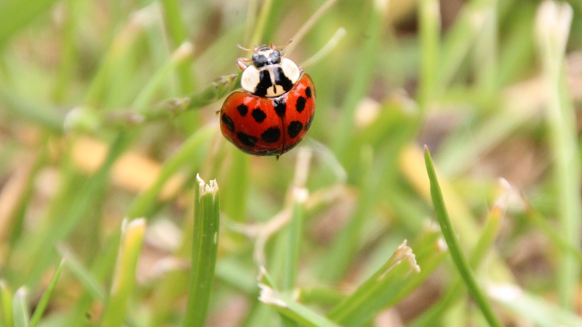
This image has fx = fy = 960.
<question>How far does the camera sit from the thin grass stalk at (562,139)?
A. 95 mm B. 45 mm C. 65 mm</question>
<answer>C. 65 mm</answer>
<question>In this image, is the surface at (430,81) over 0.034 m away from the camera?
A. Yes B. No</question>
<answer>A. Yes</answer>
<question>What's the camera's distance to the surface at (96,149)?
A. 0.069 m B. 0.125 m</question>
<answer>A. 0.069 m</answer>
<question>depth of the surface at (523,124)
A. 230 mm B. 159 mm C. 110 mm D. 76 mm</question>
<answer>D. 76 mm</answer>
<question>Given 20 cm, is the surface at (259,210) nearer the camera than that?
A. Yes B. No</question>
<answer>A. Yes</answer>
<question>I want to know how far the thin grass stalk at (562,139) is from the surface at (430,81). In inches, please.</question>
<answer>0.4 in.</answer>
